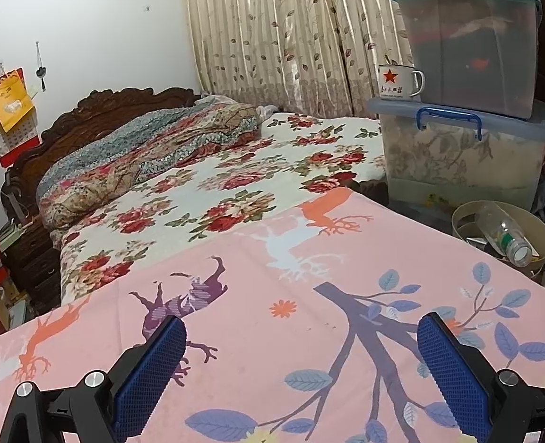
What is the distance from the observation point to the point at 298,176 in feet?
3.096

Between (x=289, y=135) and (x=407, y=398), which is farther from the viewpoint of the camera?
(x=289, y=135)

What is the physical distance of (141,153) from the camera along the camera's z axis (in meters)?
1.516

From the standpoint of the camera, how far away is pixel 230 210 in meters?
0.827

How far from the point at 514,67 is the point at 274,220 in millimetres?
636

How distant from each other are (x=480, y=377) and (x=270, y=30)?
188.2 cm

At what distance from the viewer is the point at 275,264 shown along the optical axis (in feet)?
1.472

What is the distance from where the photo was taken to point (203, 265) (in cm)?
49.2

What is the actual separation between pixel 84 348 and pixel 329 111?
1591 millimetres

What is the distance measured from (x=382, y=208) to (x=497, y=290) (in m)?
0.284

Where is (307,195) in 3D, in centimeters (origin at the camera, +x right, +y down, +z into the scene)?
(9.6, -7.1, 79.6)

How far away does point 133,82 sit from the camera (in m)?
1.983

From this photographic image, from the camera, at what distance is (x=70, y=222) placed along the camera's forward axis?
1.115 metres

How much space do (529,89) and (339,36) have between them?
1.088 meters

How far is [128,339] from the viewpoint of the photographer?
35.0cm

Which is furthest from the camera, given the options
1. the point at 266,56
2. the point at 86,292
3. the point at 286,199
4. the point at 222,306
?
the point at 266,56

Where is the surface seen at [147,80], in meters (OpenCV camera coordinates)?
(-1.061, -1.178, 2.060)

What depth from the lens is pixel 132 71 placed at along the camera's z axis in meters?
1.950

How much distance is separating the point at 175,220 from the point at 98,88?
177.9 cm

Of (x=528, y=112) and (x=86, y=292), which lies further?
(x=86, y=292)

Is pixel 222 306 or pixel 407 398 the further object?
pixel 222 306

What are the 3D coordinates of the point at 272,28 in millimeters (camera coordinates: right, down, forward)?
(-35, -1171, 1479)

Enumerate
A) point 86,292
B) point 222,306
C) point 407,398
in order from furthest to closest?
point 86,292
point 222,306
point 407,398
